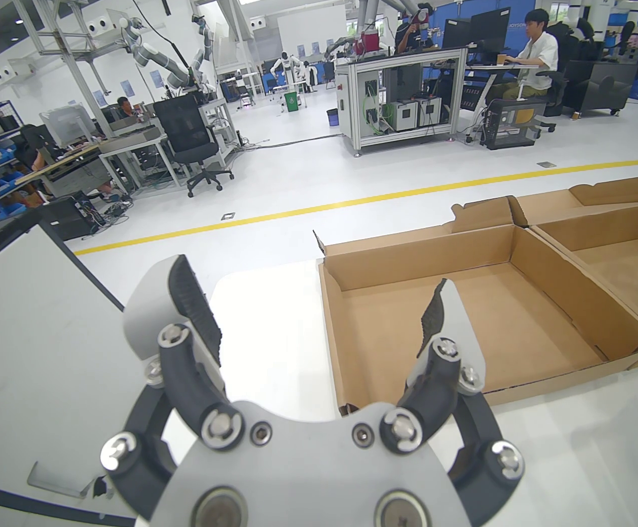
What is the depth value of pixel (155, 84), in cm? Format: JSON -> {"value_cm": 338.1}
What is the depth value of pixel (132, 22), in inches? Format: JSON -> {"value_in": 92.5}
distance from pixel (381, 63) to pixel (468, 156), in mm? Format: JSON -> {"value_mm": 1293}
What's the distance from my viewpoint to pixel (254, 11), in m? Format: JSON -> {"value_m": 4.824}
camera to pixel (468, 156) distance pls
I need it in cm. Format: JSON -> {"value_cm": 243.0}
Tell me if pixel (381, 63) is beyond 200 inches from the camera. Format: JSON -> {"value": false}
